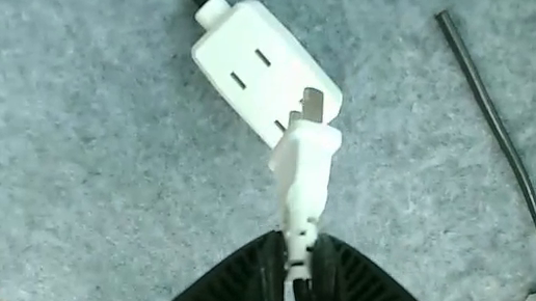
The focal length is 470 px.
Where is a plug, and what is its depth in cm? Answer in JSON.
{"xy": [257, 65], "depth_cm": 15.3}
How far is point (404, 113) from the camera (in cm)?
17.8
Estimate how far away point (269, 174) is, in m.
0.190
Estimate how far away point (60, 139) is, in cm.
18.3
